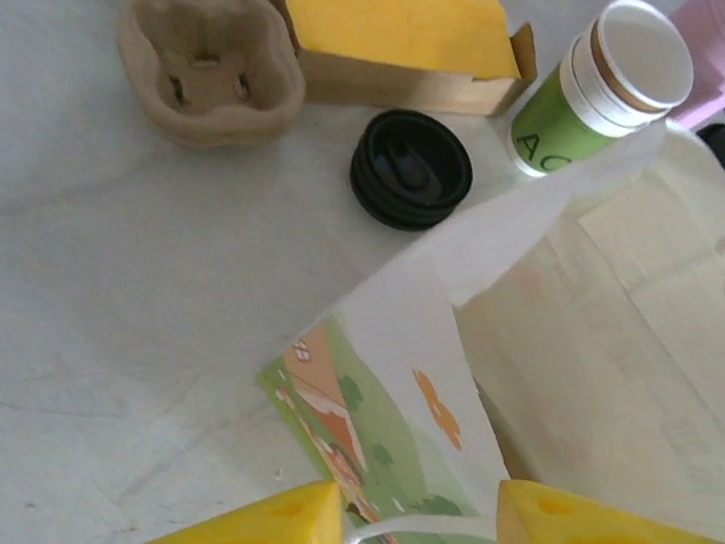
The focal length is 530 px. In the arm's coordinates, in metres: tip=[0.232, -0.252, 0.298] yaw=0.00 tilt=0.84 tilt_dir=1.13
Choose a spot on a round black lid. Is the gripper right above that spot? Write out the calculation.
Round black lid: at (411, 167)
Going straight down, the gripper lands at: (230, 477)
Offset right in the picture ≈ 0.110 m
Offset up in the picture ≈ 0.228 m
Picture right, in the arm's axes = (cos(yaw), sin(yaw)) = (cos(0.00), sin(0.00)) = (1.000, 0.000)
Picture up, in the arm's axes = (-sin(yaw), cos(yaw)) = (0.000, 1.000)
Move = offset right × picture right + offset up × picture up = 0.110 × (1.000, 0.000) + 0.228 × (0.000, 1.000) = (0.110, 0.228) m
New position = tip + move = (0.232, -0.252) + (0.110, 0.228) = (0.342, -0.024) m
Distance to move = √(0.110² + 0.228²) = 0.253 m
Lined up (within 0.02 m)? 0.253 ≥ 0.02, so no
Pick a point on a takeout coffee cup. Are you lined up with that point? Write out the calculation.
Takeout coffee cup: at (603, 90)
Going straight down, the gripper lands at: (230, 477)
Offset right in the picture ≈ 0.214 m
Offset up in the picture ≈ 0.261 m
Picture right, in the arm's axes = (cos(yaw), sin(yaw)) = (cos(0.00), sin(0.00)) = (1.000, 0.000)
Picture up, in the arm's axes = (-sin(yaw), cos(yaw)) = (0.000, 1.000)
Move = offset right × picture right + offset up × picture up = 0.214 × (1.000, 0.000) + 0.261 × (0.000, 1.000) = (0.214, 0.261) m
New position = tip + move = (0.232, -0.252) + (0.214, 0.261) = (0.446, 0.009) m
Distance to move = √(0.214² + 0.261²) = 0.338 m
Lined up (within 0.02 m)? 0.338 ≥ 0.02, so no
